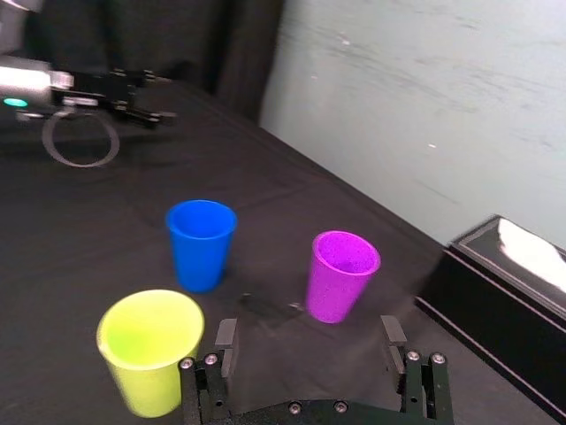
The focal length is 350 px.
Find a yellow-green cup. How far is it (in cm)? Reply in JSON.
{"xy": [151, 350], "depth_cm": 27.4}
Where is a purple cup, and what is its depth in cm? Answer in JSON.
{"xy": [340, 274], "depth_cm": 31.4}
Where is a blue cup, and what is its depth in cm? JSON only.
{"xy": [201, 243], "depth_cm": 31.6}
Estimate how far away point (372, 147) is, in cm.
88.1
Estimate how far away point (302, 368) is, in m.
0.318
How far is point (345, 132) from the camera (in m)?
0.934
